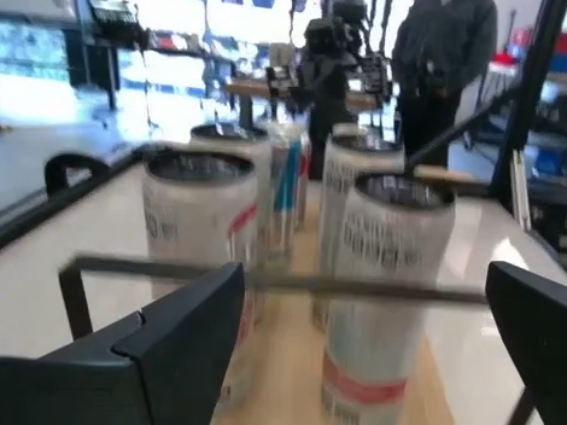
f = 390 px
The distance separating the black lid near (397, 190) from the fingertips is 10.2 centimeters.
The camera's distance to the slim can near (357, 153) comes out to 26.9 centimeters.
